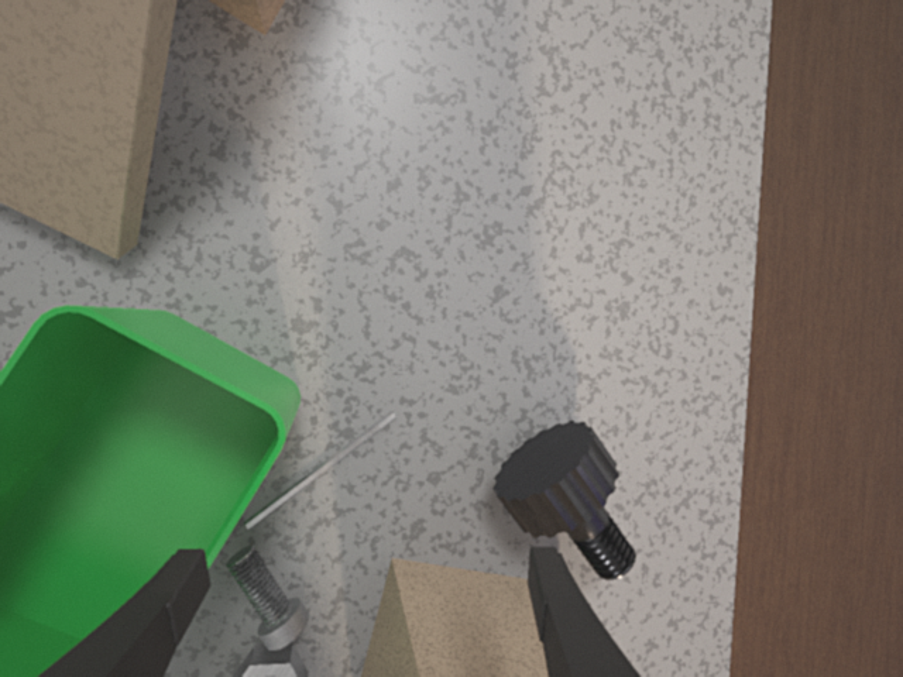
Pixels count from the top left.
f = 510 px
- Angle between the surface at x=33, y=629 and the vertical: 1 degree
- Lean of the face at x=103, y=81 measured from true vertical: 49 degrees
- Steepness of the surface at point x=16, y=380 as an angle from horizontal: 90 degrees
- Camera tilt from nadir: 13 degrees
